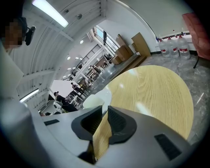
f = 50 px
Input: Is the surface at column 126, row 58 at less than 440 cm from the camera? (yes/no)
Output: yes
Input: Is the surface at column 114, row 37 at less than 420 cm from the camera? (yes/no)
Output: yes
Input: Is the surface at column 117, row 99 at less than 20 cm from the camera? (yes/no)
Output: no
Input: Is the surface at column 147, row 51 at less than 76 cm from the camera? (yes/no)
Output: no
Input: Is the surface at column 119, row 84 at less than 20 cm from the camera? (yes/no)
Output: no
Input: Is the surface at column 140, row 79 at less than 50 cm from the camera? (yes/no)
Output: yes
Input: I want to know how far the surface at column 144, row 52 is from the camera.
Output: about 157 cm
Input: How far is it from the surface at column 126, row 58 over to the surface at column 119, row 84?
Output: about 248 cm
